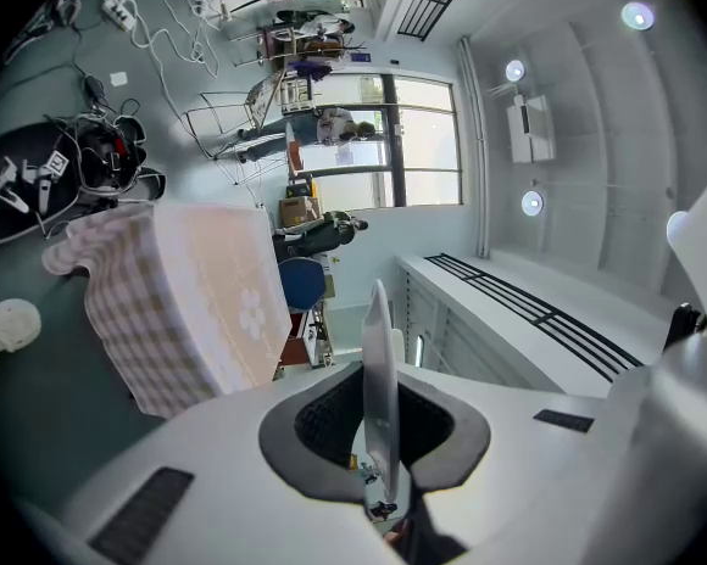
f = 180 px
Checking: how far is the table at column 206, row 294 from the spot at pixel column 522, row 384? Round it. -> ~8 ft.
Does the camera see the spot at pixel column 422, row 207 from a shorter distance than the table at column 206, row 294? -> No.
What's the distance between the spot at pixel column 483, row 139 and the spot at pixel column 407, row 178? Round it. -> ~7 ft.
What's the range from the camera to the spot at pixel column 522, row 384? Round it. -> ~4 ft.
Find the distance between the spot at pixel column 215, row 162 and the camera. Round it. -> ~4 ft.
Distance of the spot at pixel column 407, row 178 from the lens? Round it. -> ~13 ft.
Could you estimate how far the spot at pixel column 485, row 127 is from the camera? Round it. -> ~9 ft.
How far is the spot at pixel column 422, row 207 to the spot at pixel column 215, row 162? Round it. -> ~13 ft.
